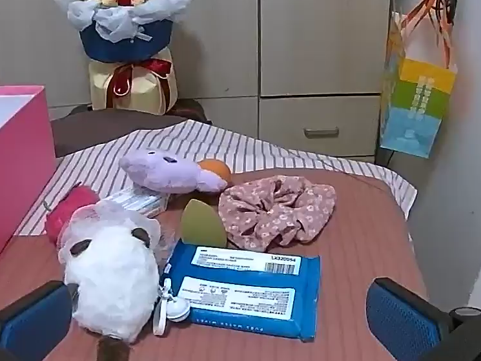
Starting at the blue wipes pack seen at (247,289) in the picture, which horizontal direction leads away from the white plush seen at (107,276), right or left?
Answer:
right
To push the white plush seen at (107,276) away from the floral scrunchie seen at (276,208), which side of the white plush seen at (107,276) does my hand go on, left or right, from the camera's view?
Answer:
right
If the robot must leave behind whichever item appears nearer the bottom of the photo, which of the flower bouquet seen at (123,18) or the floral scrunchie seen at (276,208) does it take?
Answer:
the flower bouquet
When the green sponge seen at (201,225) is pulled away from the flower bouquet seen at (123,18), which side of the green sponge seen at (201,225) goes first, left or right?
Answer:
right
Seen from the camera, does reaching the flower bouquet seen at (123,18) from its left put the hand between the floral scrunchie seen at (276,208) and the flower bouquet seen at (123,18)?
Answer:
no
